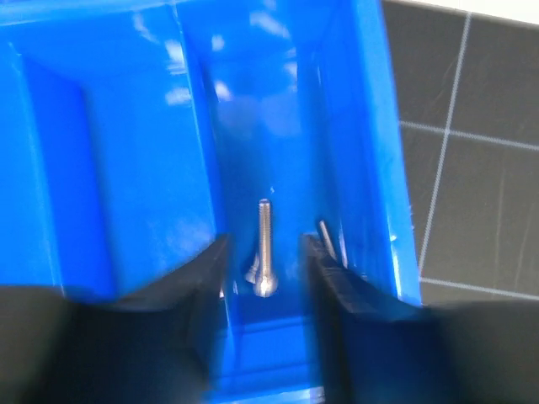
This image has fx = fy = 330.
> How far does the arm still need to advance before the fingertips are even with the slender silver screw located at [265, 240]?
about 4 centimeters
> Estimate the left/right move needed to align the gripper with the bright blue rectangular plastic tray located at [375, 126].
5 centimeters to the right
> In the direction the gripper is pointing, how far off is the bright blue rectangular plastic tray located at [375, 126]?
about 4 centimeters
